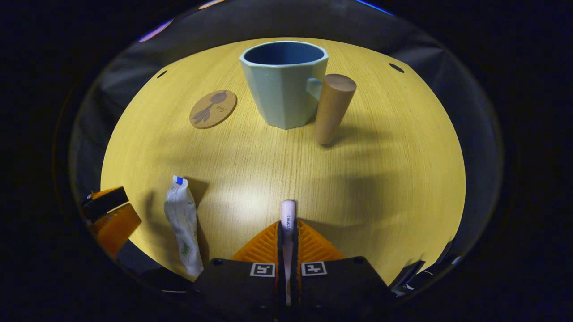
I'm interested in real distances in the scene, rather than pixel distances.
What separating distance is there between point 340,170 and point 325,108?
0.081 metres

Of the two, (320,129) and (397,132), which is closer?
(320,129)

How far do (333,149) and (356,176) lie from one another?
0.140ft

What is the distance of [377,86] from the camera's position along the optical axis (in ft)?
0.599

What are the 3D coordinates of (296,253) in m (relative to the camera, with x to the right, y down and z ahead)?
(0.007, 0.068, 0.079)

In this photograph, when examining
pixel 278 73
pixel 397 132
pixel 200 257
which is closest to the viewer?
pixel 278 73

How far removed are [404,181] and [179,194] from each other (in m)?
0.265

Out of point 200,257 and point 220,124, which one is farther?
point 220,124

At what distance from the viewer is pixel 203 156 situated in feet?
0.519

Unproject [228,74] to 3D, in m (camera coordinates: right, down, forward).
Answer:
(-0.111, -0.193, 0.201)

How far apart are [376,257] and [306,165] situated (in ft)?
0.519

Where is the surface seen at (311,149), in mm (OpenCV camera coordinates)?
(27, -19, 154)

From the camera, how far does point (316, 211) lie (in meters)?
0.135

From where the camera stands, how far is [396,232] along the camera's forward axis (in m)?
0.118

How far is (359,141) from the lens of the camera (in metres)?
0.153

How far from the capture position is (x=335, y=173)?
0.145 meters

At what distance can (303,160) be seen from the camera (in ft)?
0.495

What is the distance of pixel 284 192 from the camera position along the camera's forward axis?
0.466 ft

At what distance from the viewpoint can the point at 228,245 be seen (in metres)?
0.127

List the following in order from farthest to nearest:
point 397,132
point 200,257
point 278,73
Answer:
1. point 397,132
2. point 200,257
3. point 278,73

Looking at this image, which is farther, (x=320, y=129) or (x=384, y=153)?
(x=384, y=153)

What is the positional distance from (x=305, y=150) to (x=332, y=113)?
68 millimetres
